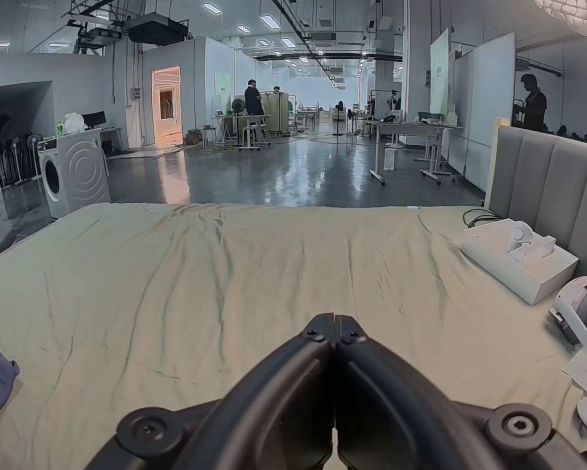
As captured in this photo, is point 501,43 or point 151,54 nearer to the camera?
point 501,43

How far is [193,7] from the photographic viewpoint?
5184mm

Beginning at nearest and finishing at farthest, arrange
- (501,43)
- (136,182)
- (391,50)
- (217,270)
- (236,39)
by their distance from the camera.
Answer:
(217,270) < (501,43) < (136,182) < (391,50) < (236,39)

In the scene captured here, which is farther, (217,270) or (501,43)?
(501,43)

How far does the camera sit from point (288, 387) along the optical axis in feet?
0.223

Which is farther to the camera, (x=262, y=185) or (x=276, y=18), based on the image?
(x=276, y=18)

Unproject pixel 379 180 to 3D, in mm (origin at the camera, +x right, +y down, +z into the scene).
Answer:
(1024, -644, 3026)

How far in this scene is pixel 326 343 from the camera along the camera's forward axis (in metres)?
0.087

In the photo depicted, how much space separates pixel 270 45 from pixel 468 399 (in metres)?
8.372

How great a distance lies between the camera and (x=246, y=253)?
2.384ft

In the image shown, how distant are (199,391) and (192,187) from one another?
127.30 inches

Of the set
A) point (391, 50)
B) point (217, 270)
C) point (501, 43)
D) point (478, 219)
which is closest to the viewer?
point (217, 270)

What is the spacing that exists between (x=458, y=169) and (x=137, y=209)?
3.869m

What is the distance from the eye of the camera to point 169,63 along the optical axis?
599.1cm

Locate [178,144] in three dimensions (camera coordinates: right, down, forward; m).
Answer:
(-3.217, -2.388, 6.722)

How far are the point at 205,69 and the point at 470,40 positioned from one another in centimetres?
671.7

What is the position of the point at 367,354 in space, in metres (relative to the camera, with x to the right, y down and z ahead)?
(0.022, 0.039, 0.079)

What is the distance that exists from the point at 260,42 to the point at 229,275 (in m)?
8.088

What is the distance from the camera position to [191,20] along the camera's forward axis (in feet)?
18.119

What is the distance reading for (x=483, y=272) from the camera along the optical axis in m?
0.556

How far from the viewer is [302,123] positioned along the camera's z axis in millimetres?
6318

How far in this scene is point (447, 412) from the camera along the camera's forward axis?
0.049m

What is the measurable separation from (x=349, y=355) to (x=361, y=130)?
6683 millimetres
